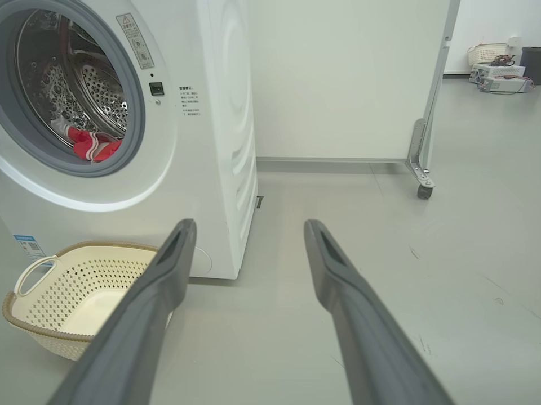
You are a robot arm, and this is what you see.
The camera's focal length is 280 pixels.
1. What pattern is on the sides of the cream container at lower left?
Rows of small holes
2. Report the depth value at the surface at column 403, row 151. (in m)
1.145
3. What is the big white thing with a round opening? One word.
Washer
4. So how far is the clothes at pixel column 93, row 147 from the surface at column 485, row 193? (in m)
1.288
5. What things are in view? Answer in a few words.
Washing machine, laundry baskets, red cloth, white board on wheeled stand, gripper fingers
6. What is the distance between the camera and the surface at column 485, row 193? (in m)
1.079
